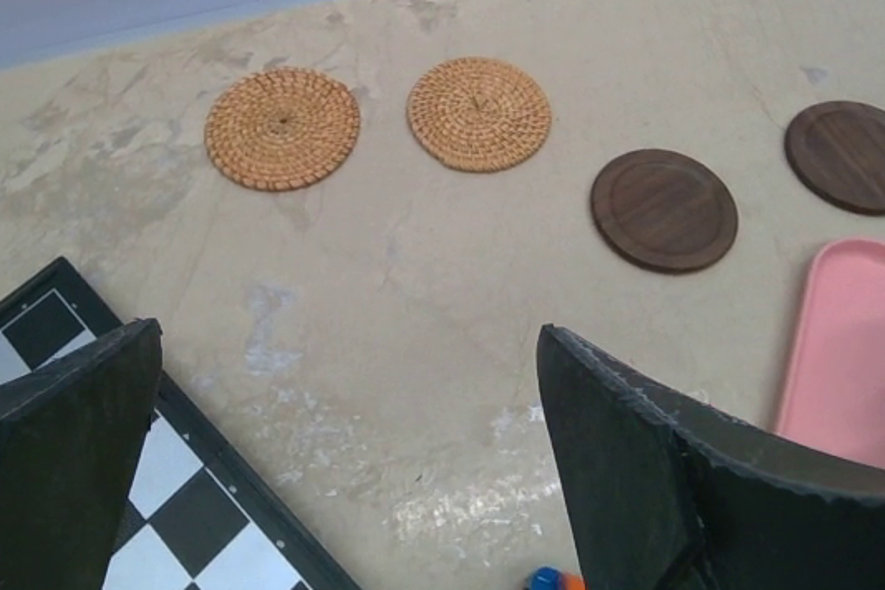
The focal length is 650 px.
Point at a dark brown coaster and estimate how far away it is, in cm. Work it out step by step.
Pixel: (662, 206)
Endpoints: (592, 211), (736, 211)
Span in the image = 736 - 592 = 144 px
Real span ≈ 9.0 cm
Distance = focal length * real span / span in the image = 650 * 9.0 / 144 = 40.6 cm
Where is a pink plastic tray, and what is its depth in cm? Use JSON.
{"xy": [842, 400], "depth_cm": 34.5}
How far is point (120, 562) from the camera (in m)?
0.300
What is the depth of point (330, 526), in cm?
32.5
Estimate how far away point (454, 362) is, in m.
0.365
